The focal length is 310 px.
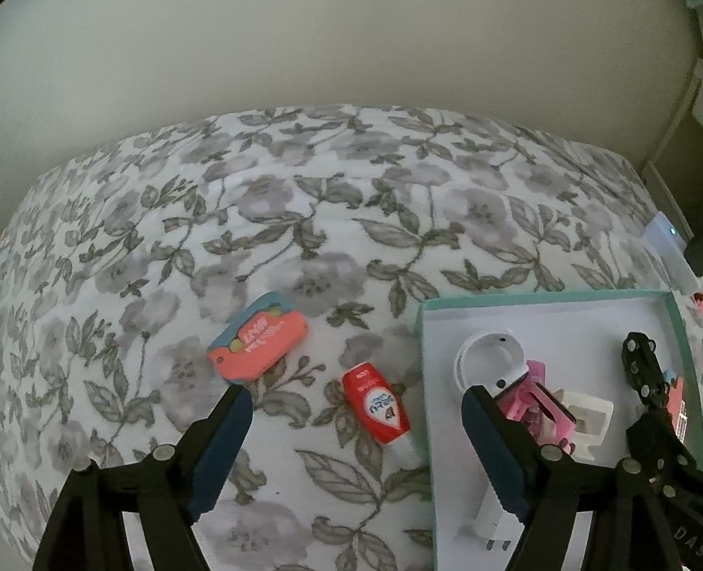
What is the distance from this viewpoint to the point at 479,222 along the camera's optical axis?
0.269m

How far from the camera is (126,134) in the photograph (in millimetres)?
428

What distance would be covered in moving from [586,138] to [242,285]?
0.568 metres

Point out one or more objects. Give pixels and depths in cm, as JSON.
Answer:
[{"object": "bed", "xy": [306, 200], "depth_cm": 28.3}, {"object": "red bottle", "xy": [380, 407], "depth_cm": 17.8}]

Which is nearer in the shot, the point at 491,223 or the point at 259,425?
the point at 259,425

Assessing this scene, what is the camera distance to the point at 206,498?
61 mm

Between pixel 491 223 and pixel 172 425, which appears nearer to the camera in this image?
pixel 172 425

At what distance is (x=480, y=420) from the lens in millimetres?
89

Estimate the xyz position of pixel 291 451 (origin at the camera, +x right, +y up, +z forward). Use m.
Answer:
(-0.040, -0.108, 0.183)

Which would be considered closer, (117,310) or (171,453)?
(171,453)

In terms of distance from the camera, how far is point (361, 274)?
247 mm

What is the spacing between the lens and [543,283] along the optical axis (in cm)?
23.9

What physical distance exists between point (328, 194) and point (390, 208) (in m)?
0.059

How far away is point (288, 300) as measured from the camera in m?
0.238

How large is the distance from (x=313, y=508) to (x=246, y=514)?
0.047 m

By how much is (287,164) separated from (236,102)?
0.209m

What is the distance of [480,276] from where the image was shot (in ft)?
0.798

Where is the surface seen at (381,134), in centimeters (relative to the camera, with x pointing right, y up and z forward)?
(3.5, 18.1, 34.2)
